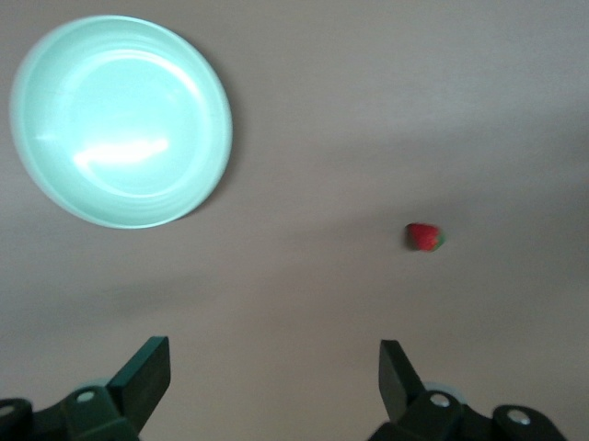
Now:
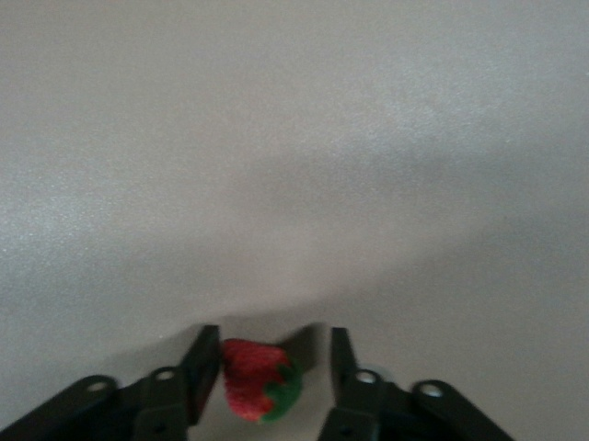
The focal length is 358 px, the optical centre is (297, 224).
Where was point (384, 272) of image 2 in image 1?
[476, 202]
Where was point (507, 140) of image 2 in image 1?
[534, 152]
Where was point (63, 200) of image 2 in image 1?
[362, 162]
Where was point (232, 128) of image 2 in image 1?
[428, 139]
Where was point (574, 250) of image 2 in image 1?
[555, 201]
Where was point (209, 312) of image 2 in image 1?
[408, 211]
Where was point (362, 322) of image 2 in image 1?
[464, 221]
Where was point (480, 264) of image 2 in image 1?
[515, 203]
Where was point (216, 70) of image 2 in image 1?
[425, 116]
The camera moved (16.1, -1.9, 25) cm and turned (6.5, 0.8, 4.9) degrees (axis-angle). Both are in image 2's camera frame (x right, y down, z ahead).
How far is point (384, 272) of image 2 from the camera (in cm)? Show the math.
Same point in image 1: (476, 202)
Lens distortion: small
With the camera's turn undone = (476, 202) rotated by (-6.5, -0.8, -4.9) degrees = (469, 228)
Disparity in x = 469 - 384 = 85 px
Pixels from centre = 469 - 297 = 172 px
Depth = (focal length × move right - pixels from centre × move ahead) / disparity = (358 × 16.1 - 172 × 25) / 85 = (5763.8 - 4300) / 85 = 1463.8 / 85 = 17.2 cm
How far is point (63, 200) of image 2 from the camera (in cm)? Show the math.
Same point in image 1: (362, 162)
Lens distortion: small
With the camera's turn undone = (362, 162) rotated by (-6.5, -0.8, -4.9) degrees = (352, 198)
Disparity in x = 352 - 63 = 289 px
Pixels from centre = 352 - 297 = 55 px
Depth = (focal length × move right - pixels from centre × move ahead) / disparity = (358 × 16.1 - 55 × 25) / 289 = (5763.8 - 1375) / 289 = 4388.8 / 289 = 15.2 cm
